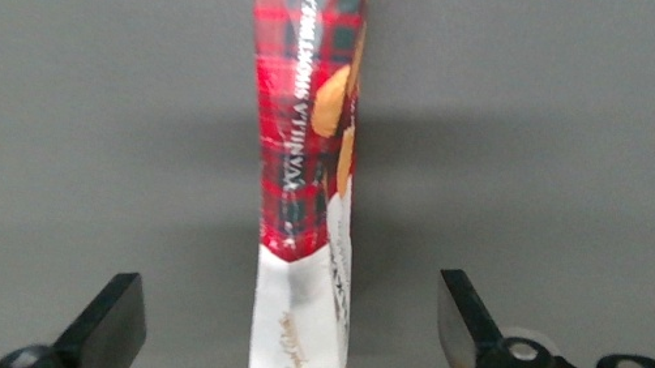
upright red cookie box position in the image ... (x=307, y=120)
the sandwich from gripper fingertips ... sandwich not visible
